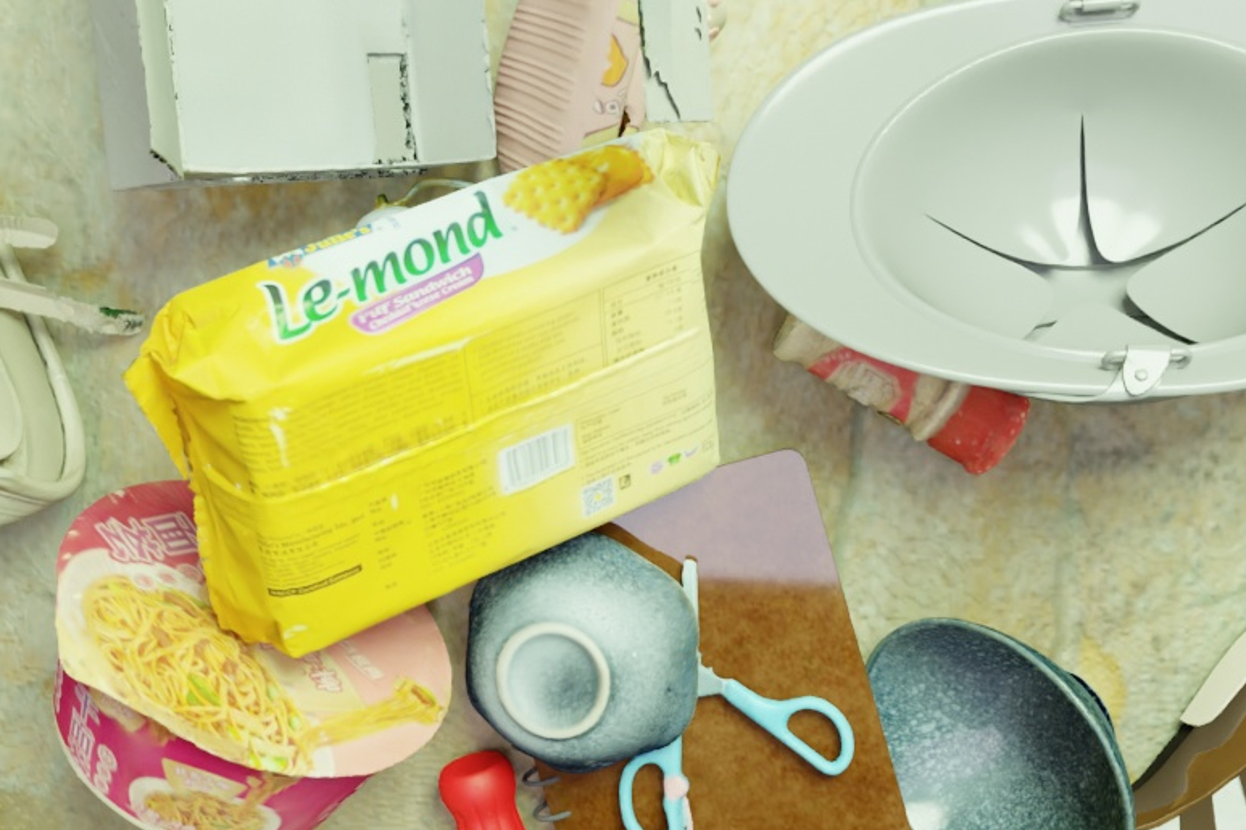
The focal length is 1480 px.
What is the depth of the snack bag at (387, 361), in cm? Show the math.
Endpoints: (133, 399), (715, 161)
Actual size ≈ 24.9 cm
Size in the image = √((715 − 133)² + (399 − 161)²) = 629 px
Distance = focal length × actual size / size in the image = 1480 × 24.9 / 629 = 58.6 cm
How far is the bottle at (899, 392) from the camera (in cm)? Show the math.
Endpoints: (773, 349), (1020, 435)
Actual size ≈ 11.4 cm
Size in the image = √((1020 − 773)² + (435 − 349)²) = 262 px
Distance = focal length × actual size / size in the image = 1480 × 11.4 / 262 = 64.4 cm
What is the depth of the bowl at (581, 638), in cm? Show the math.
Endpoints: (583, 534), (581, 771)
Actual size ≈ 10.3 cm
Size in the image = √((583 − 581)² + (771 − 534)²) = 237 px
Distance = focal length × actual size / size in the image = 1480 × 10.3 / 237 = 64.3 cm
